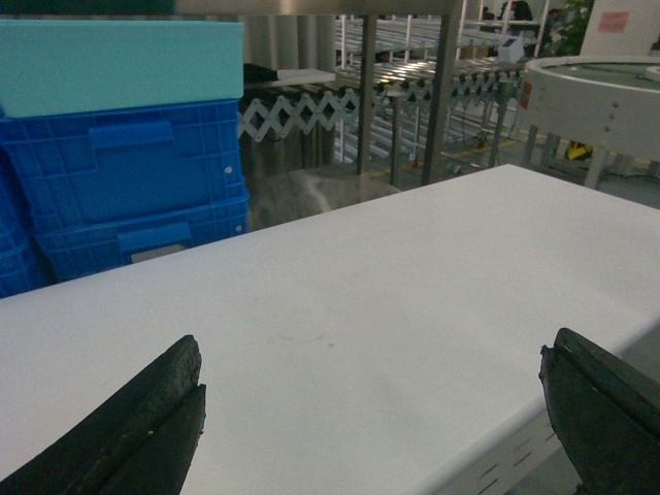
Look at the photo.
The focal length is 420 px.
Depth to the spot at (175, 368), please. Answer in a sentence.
The spot at (175, 368) appears at a camera distance of 0.087 m.
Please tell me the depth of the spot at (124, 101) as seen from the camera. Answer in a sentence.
Relative to the camera, the spot at (124, 101) sits at a depth of 0.551 m.
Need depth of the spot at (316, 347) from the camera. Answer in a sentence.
The camera is separated from the spot at (316, 347) by 0.464 m.
